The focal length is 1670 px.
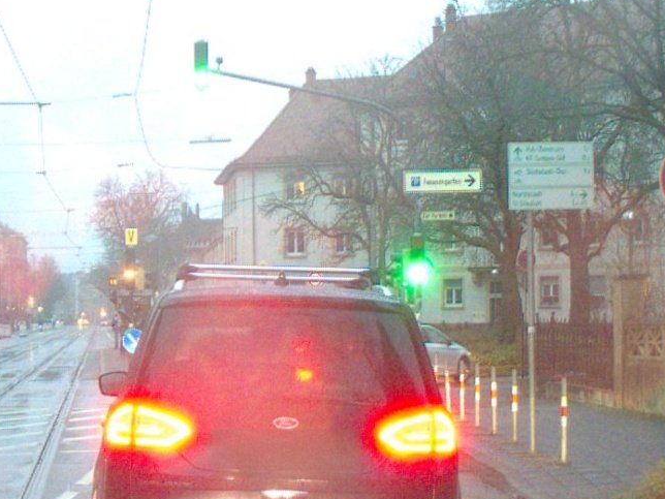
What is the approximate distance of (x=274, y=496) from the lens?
24.5 feet

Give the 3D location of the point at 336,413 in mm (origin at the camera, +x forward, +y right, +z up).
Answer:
(7517, 17, -707)

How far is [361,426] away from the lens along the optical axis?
298 inches

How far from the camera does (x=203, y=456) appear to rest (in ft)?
24.6

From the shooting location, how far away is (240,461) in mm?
7335

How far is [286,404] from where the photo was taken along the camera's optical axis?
24.5 feet

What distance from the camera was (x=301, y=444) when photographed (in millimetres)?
7502

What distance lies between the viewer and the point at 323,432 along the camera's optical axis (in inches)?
296

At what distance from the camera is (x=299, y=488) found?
7453 mm

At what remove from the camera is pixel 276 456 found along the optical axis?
7.51 meters
